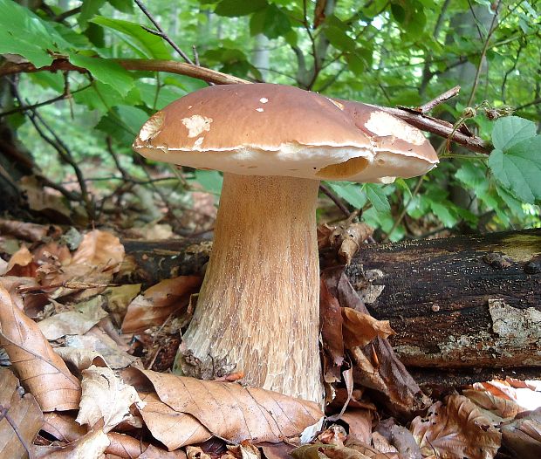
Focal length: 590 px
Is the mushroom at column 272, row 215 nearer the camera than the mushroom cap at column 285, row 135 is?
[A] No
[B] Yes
A
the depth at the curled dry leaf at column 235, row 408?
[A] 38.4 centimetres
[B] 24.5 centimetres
B
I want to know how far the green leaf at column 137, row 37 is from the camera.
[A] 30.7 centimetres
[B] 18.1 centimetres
A
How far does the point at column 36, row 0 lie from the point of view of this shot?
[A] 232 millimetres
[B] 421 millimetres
B
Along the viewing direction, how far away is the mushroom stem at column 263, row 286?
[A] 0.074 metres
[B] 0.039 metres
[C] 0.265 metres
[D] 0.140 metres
C
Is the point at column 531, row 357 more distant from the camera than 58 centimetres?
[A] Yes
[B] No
B
